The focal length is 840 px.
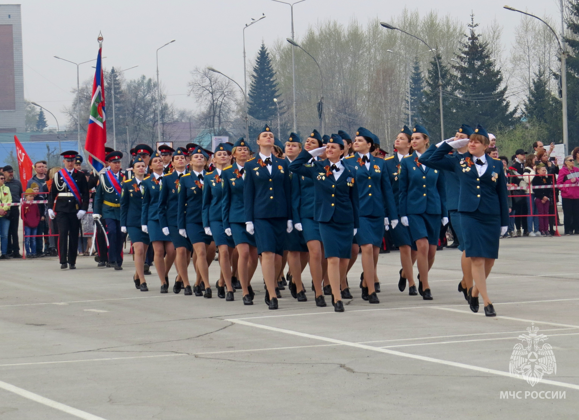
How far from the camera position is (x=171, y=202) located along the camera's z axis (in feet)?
36.9

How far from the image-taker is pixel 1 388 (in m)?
5.77

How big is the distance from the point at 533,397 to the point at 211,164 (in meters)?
7.09

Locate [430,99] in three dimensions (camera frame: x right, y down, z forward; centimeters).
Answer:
(1073, -836, 6338)

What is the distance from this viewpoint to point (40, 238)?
18984 mm

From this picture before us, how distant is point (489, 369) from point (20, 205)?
49.2 ft

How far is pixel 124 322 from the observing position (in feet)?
29.1

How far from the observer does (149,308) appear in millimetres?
9984

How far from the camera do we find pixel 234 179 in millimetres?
10188

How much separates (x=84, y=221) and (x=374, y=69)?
58.7 meters

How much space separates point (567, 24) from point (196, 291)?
49270mm

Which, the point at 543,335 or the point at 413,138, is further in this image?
the point at 413,138

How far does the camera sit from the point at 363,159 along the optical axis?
32.5 feet

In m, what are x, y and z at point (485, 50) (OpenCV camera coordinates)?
(14.14, -11.53, 60.34)

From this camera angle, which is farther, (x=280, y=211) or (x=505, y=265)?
(x=505, y=265)

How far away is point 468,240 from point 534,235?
39.0ft

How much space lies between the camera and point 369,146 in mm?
10016

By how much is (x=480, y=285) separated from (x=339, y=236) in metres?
1.68

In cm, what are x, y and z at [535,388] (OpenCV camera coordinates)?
(159, 115, 539)

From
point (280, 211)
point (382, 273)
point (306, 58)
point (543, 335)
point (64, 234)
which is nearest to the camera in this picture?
point (543, 335)

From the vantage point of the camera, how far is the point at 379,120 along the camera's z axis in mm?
76625

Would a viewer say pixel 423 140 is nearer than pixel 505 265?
Yes

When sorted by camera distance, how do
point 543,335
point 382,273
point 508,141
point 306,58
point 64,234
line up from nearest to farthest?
point 543,335
point 382,273
point 64,234
point 508,141
point 306,58
